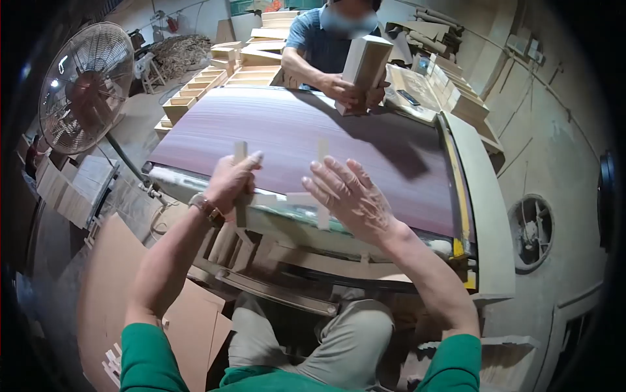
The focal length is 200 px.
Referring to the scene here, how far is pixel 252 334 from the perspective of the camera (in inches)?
19.43

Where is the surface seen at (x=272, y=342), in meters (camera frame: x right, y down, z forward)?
(-0.106, 0.432, 0.492)

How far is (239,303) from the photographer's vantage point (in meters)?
0.630

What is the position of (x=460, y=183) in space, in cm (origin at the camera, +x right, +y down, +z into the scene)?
(43.8, -5.0, 45.2)

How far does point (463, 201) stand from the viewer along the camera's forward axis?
42.4 centimetres

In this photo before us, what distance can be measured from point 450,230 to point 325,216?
0.365m

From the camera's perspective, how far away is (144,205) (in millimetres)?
1184

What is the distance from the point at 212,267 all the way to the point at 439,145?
1.002 m

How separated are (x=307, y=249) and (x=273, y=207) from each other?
200 mm

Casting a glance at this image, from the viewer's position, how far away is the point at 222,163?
315 millimetres

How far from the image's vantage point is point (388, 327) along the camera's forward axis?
0.293 m

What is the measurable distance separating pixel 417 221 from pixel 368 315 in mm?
265

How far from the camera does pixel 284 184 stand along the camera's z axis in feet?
1.650

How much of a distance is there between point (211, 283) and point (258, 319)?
576 millimetres

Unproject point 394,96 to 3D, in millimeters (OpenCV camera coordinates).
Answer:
(516, -613, 992)

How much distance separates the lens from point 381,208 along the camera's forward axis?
0.292 metres

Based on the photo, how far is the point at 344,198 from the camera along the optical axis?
28.3cm

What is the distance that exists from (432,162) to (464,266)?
329mm
